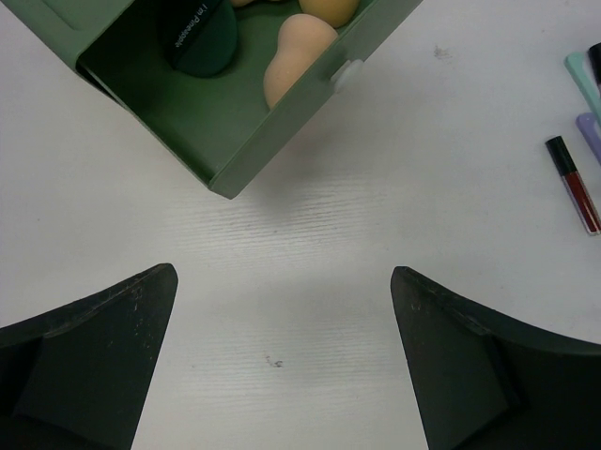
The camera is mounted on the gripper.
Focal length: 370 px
Q: Judging by depth only, is the drawer at (300, 111) nearer to the viewer than the point at (269, 323)? Answer yes or no.
A: yes
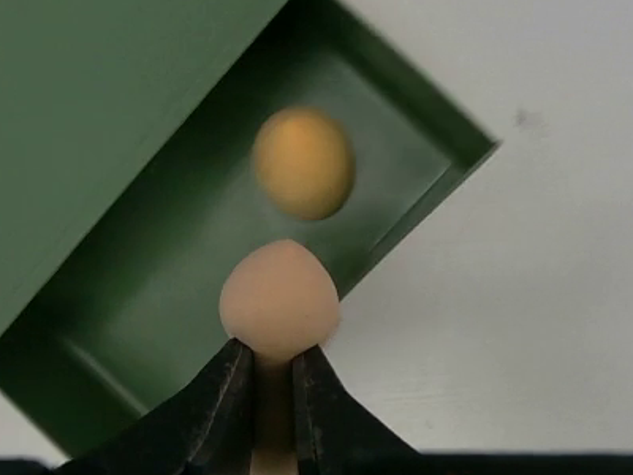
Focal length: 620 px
Q: Judging by depth only, is the tan sponge at (279, 301) nearer to the viewer than the orange sponge at (304, 163)? Answer yes or no.
A: yes
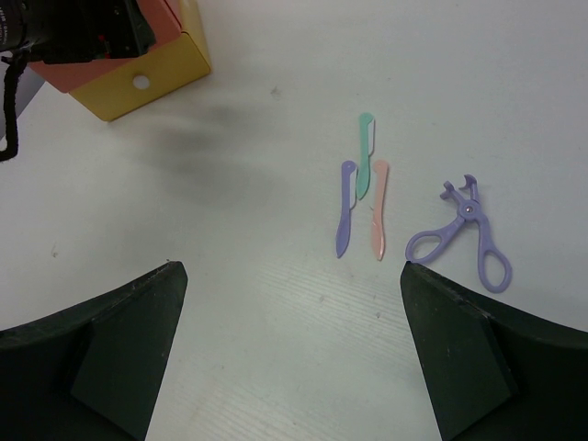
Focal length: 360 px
Q: Judging by depth only, is the point at (289, 110) nearer to the viewer than the point at (543, 177)? Answer yes or no.
A: no
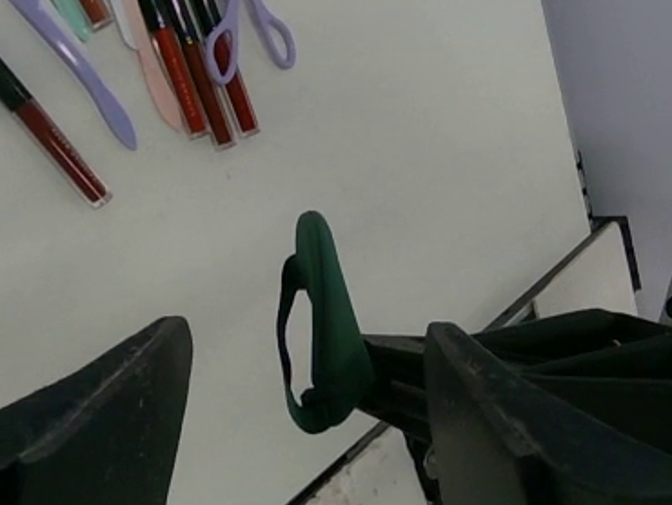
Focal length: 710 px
Q: Judging by depth only, is the point at (333, 469) nearer to the viewer than the purple curler at (237, 6)? Answer yes or no.
A: no
